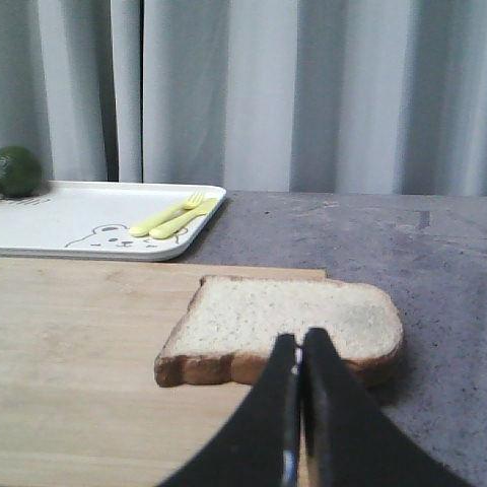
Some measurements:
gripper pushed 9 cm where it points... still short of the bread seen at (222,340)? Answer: yep
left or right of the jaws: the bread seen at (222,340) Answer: left
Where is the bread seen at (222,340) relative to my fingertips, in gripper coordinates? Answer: left: 4.7 cm; down: 8.9 cm; forward: 15.0 cm
